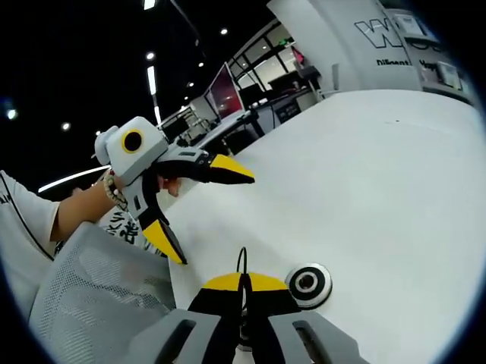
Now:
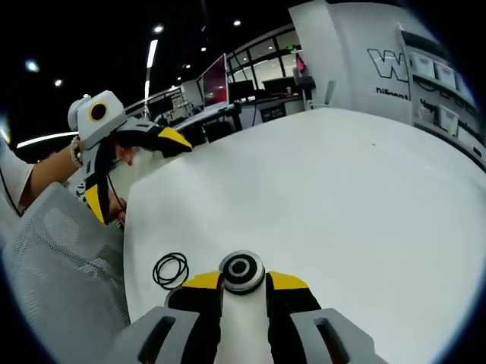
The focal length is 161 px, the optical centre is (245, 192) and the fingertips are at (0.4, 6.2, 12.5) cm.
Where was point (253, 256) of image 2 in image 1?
[319, 267]
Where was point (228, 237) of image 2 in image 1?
[287, 246]
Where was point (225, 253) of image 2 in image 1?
[289, 267]
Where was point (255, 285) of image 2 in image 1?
[324, 298]
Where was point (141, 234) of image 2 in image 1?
[199, 254]
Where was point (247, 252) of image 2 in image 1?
[311, 263]
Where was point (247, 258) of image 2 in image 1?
[313, 271]
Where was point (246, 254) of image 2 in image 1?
[311, 266]
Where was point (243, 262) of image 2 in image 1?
[310, 275]
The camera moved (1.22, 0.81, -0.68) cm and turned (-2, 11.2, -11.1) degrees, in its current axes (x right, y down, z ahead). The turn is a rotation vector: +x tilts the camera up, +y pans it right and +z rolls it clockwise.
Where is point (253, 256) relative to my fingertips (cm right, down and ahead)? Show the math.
Same point in image 1: (319, 267)
Lens distortion: too large to triangulate
Depth ≈ 13.6 cm
Right of the camera ≈ 0.7 cm
Down from the camera ≈ 5.8 cm
From the fingertips = (right, down, depth) − fingertips = (0.7, 5.8, 13.6) − (0.4, 6.2, 12.5) = (0.3, -0.4, 1.1) cm
Between the fingers? maybe
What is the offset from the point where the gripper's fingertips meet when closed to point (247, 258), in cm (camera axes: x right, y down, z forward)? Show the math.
Same point in image 1: (313, 271)
Lens distortion: too large to triangulate
Depth ≈ 13.6 cm
Right of the camera ≈ 0.2 cm
Down from the camera ≈ 6.0 cm
From the fingertips = (right, down, depth) − fingertips = (0.2, 6.0, 13.6) − (0.4, 6.2, 12.5) = (-0.2, -0.2, 1.1) cm
Between the fingers? maybe
